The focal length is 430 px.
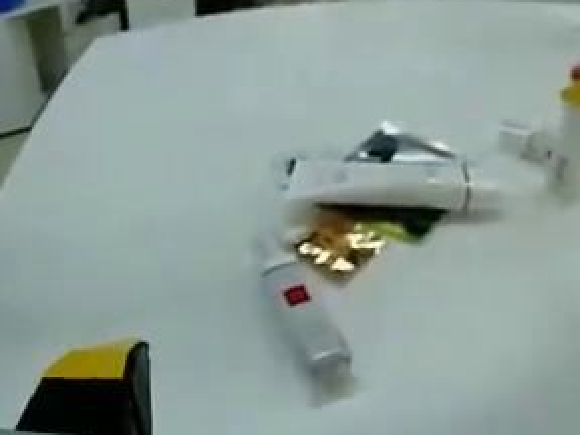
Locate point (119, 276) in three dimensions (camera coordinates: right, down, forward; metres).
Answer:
(-0.140, 0.051, 0.328)

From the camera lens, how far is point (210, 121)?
52.8cm

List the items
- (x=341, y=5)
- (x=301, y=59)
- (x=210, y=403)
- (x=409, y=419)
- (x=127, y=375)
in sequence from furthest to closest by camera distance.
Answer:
(x=341, y=5) > (x=301, y=59) > (x=210, y=403) > (x=409, y=419) > (x=127, y=375)

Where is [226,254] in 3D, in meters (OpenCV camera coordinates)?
(-0.051, 0.030, 0.342)

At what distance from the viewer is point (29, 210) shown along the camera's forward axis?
40.5 cm

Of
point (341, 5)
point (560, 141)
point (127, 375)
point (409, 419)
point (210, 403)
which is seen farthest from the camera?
point (341, 5)

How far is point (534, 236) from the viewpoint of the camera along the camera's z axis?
1.052ft

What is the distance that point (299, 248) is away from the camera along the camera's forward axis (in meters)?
0.338

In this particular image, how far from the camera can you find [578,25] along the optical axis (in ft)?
3.042

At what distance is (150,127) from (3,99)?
2312 mm

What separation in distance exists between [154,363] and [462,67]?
630mm

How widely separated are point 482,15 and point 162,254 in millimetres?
1034

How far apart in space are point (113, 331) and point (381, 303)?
0.637ft

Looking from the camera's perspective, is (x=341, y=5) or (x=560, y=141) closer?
(x=560, y=141)

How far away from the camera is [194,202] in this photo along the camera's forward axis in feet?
1.307

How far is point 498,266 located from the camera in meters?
0.302

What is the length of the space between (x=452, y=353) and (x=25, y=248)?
0.379 m

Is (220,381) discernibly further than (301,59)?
No

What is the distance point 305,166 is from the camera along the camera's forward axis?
38.8cm

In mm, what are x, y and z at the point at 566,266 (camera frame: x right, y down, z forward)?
(218, 46, 288)

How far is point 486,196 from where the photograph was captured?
0.340 metres

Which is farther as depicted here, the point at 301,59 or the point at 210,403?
the point at 301,59

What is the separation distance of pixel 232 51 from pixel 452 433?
73.0cm
